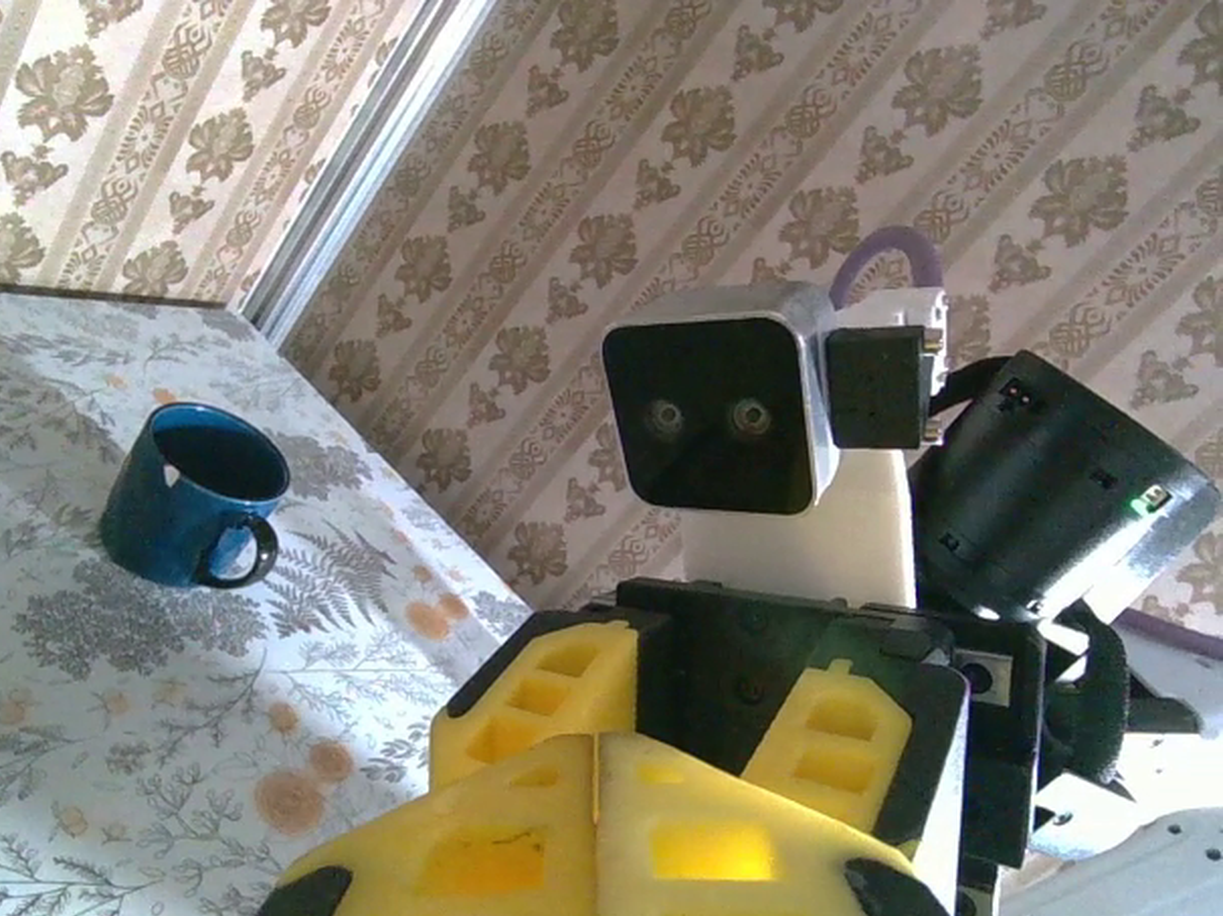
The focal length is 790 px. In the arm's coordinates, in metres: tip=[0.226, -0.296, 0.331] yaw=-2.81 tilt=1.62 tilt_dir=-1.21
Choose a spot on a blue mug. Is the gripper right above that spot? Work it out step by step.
Blue mug: pixel (205, 500)
Where the gripper would land: below the image
Error right in the image: about -0.111 m
Error up in the image: about 0.337 m
Image right, in the arm's axes = (cos(yaw), sin(yaw)) = (cos(-2.81), sin(-2.81)) = (-0.946, -0.326)
Image up, in the arm's axes = (-sin(yaw), cos(yaw)) = (0.326, -0.946)
Move = error right * image right + error up * image up = -0.111 * (-0.946, -0.326) + 0.337 * (0.326, -0.946) = (0.215, -0.283) m
Goal = tip + move = (0.226, -0.296) + (0.215, -0.283) = (0.441, -0.579) m
Length of the move = sqrt(0.215^2 + (-0.283)^2) = 0.355 m
Lined up (within 0.02 m)? 0.355 >= 0.02, so no
